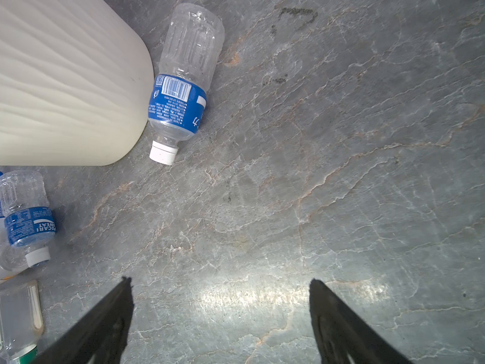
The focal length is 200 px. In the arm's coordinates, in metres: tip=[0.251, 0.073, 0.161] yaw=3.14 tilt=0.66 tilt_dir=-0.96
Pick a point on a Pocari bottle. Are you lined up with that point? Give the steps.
Pocari bottle: at (30, 224)
Spot straight below the gripper: (272, 229)
Offset right in the image ≈ -0.398 m
Offset up in the image ≈ -0.011 m (measured parallel to the ground, though from here the point appears above the landing spot)
Image right, in the arm's axes = (cos(yaw), sin(yaw)) = (cos(3.14), sin(3.14)) = (-1.000, 0.002)
Image up, in the arm's axes = (-sin(yaw), cos(yaw)) = (-0.002, -1.000)
Move = offset right * image right + offset up * image up = -0.398 * (-1.000, 0.002) + (-0.011) * (-0.002, -1.000) = (0.398, 0.010) m
Goal = tip + move = (0.251, 0.073) + (0.398, 0.010) = (0.649, 0.083) m
Distance to move = sqrt(0.398^2 + 0.010^2) = 0.398 m
Lined up (within 0.02 m)? 0.398 >= 0.02, so no
